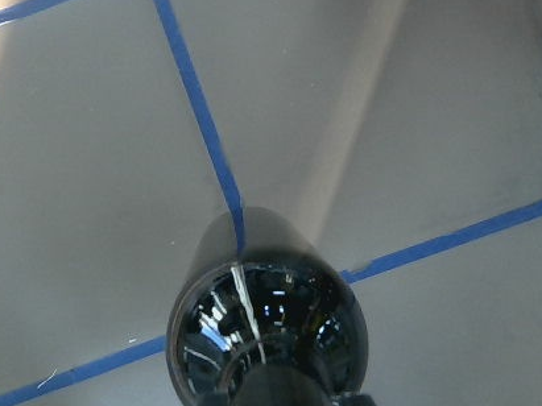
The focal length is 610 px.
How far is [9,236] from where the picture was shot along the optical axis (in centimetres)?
39.9

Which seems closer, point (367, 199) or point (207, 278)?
point (207, 278)

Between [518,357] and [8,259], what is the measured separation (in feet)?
1.123

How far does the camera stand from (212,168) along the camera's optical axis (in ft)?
1.302

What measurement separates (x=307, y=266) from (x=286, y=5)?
0.776 ft

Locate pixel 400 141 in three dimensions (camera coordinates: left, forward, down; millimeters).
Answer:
(-83, 396, -40)

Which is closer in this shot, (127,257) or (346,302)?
(346,302)

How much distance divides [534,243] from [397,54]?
5.91 inches

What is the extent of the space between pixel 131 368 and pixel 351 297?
23.9cm

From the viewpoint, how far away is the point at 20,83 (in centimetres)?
39.4

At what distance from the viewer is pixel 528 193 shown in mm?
398

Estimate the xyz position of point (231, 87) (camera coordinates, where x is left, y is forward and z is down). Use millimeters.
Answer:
(26, 394, -75)

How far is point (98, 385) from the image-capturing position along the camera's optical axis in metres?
0.404

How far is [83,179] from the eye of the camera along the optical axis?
39.7 cm

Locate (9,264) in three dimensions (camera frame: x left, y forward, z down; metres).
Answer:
(0.174, 0.400, 0.041)

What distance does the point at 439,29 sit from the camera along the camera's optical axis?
392 mm

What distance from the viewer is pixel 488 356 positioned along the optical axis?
15.88 inches

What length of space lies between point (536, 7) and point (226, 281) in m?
0.303

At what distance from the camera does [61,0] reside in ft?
1.284

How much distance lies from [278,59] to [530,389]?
27.0 centimetres

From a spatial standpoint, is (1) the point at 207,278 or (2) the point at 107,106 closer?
(1) the point at 207,278
